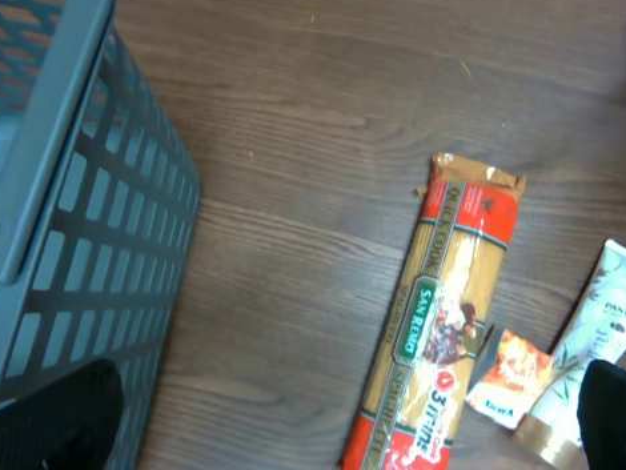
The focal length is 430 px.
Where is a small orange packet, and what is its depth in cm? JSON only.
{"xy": [512, 372], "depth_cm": 37.1}
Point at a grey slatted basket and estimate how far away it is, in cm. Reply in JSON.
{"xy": [59, 185], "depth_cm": 16.3}
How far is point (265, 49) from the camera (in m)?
0.455
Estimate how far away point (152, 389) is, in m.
0.366
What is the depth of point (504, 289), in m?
0.415
